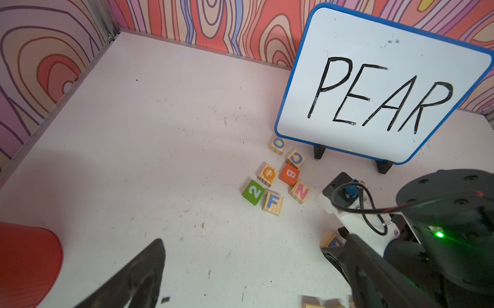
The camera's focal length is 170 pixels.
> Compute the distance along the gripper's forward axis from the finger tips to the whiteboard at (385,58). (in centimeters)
24.6
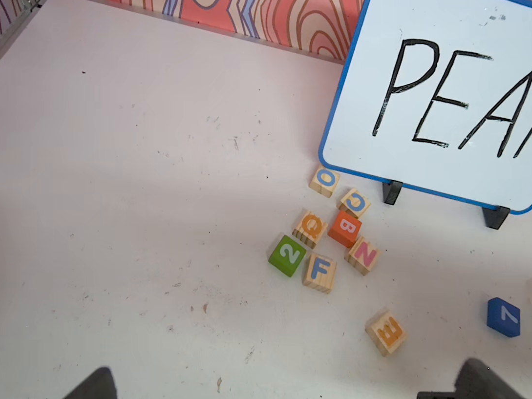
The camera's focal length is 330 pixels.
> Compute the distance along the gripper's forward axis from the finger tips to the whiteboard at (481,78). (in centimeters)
31.8
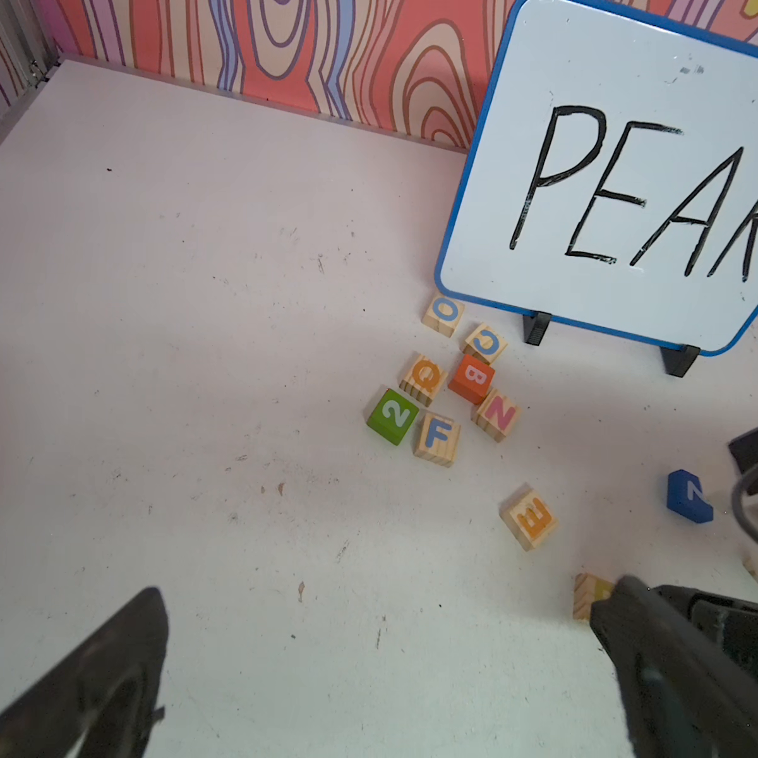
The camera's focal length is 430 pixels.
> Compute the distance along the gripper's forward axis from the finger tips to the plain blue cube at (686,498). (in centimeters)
20.1
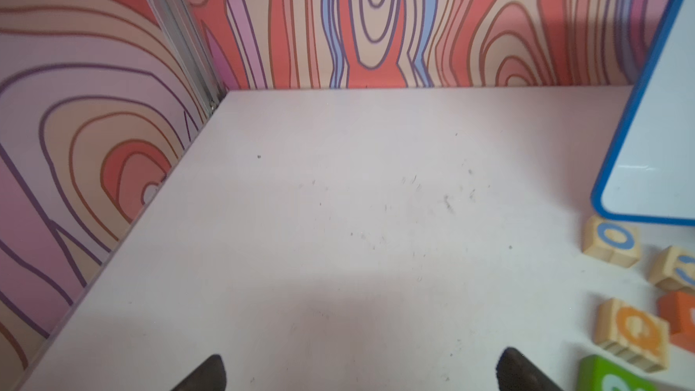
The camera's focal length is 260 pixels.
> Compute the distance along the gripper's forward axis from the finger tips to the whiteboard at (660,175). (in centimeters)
12.0
